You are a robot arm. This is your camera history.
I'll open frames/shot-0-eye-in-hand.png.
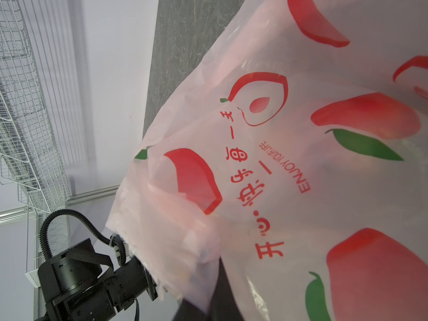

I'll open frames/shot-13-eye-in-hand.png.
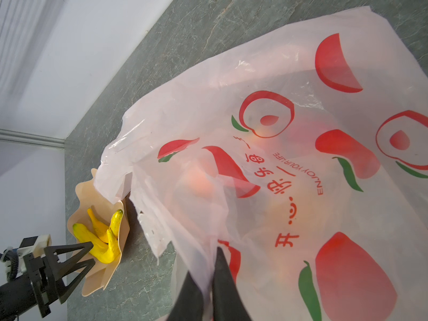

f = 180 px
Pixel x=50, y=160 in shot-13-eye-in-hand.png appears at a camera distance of 0.736m.
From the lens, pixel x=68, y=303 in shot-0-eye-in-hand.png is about 0.262m away.
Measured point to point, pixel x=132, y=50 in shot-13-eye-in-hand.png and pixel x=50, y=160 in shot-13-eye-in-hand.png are 0.592m apart.
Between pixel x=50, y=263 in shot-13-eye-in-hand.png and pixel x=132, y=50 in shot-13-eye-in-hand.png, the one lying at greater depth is pixel x=132, y=50 in shot-13-eye-in-hand.png.
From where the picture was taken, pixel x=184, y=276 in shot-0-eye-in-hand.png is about 0.080m away.
